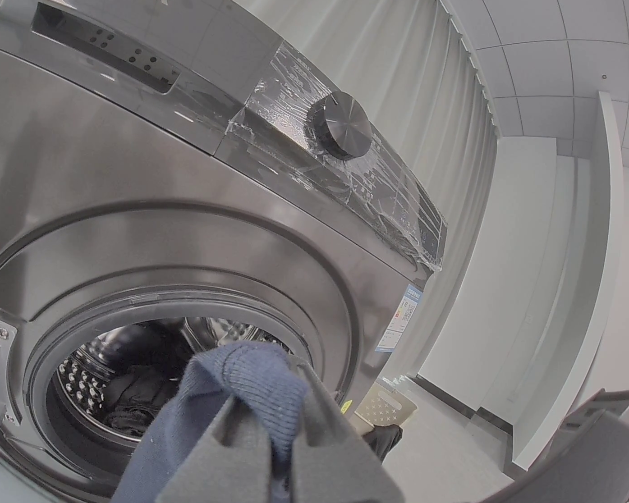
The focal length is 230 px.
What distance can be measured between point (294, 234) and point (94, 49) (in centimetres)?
20.0

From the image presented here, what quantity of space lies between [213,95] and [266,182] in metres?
0.072

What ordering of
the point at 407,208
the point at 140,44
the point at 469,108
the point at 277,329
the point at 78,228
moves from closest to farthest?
the point at 140,44 → the point at 78,228 → the point at 277,329 → the point at 407,208 → the point at 469,108

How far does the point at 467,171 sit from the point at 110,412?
227.9 cm

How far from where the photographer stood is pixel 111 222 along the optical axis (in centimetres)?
11.5

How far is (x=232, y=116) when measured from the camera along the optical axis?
0.438 feet

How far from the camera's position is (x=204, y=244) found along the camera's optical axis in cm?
16.1

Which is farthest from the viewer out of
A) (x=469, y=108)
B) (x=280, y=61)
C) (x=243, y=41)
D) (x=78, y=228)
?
(x=469, y=108)

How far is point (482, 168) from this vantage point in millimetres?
1865

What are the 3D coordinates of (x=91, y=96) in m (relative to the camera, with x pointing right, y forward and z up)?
(-0.129, 0.081, 0.092)

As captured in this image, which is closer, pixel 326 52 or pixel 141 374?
pixel 141 374

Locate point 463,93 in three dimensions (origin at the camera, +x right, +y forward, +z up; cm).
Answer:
(118.3, 141.9, 115.2)

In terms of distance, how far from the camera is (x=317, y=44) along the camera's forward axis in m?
0.664

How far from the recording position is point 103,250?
0.117 metres

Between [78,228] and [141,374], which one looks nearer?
[78,228]

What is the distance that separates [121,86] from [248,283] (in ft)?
0.572

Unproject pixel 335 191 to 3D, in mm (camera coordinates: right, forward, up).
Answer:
(19, 203, 53)

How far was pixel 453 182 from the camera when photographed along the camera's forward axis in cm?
151.8

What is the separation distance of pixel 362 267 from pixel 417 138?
1.177 meters

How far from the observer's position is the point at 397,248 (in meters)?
0.288

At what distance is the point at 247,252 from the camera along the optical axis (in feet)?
0.603

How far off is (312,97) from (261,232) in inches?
4.71

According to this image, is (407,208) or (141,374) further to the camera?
(141,374)
